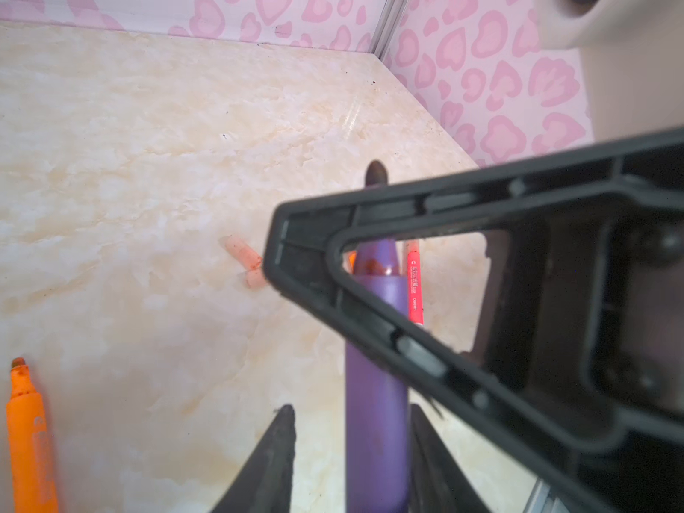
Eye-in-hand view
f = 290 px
Point <491, 270> is it farther from camera than point <472, 175>? Return a boolean.
True
What's the distance to point <174, 28> from the camera position?
Estimated at 0.468 meters.
Depth estimate for point <210, 53>, please.
0.454 meters from the camera.
distance camera point <217, 94>
Depth: 0.408 meters.
